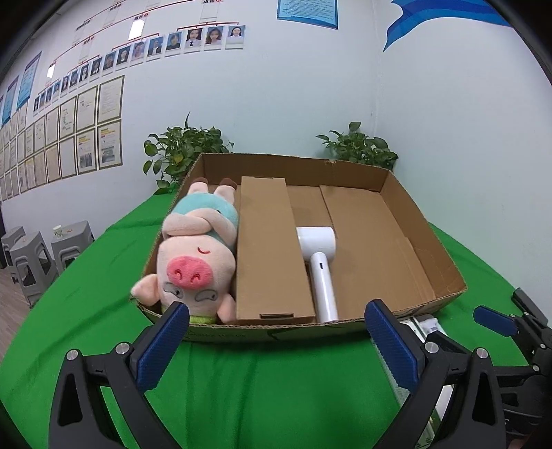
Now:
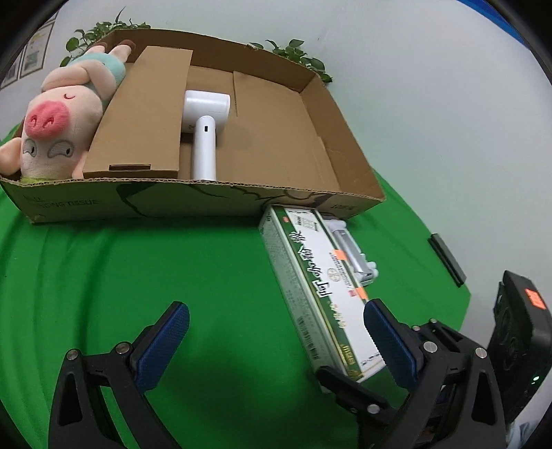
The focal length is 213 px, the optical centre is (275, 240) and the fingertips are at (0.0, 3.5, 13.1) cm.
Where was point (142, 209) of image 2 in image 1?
[281, 338]
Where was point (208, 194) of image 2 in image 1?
[335, 327]
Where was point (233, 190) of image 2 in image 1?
[355, 323]
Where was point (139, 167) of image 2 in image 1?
[285, 315]
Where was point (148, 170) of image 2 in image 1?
[292, 318]
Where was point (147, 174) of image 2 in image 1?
[292, 321]
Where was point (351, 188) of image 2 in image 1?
[440, 284]
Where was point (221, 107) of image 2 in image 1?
[329, 242]
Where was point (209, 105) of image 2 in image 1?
[318, 241]
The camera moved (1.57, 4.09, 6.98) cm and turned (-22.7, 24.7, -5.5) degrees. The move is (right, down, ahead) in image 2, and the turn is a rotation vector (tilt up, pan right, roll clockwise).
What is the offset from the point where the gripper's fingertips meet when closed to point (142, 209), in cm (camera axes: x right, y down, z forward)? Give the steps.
In image 1: (281, 338)
Lens distortion: too large to triangulate
Depth by eye ≈ 15.4 cm
Right of the camera ≈ -11.3 cm
Down from the camera ≈ -2.6 cm
Offset = (right, down, depth) - fingertips = (-11.3, -2.6, 15.4) - (0.0, 3.5, 13.1) = (-11.3, -6.1, 2.3) cm
Would the fingertips close on that exact spot? no
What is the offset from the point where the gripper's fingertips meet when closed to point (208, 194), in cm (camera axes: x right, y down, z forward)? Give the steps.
In image 1: (335, 327)
Lens distortion: too large to triangulate
Depth by eye ≈ 16.1 cm
Right of the camera ≈ -5.4 cm
Down from the camera ≈ -3.6 cm
Offset = (right, down, depth) - fingertips = (-5.4, -3.6, 16.1) - (0.0, 3.5, 13.1) = (-5.4, -7.1, 3.0) cm
Would the fingertips close on that exact spot? no
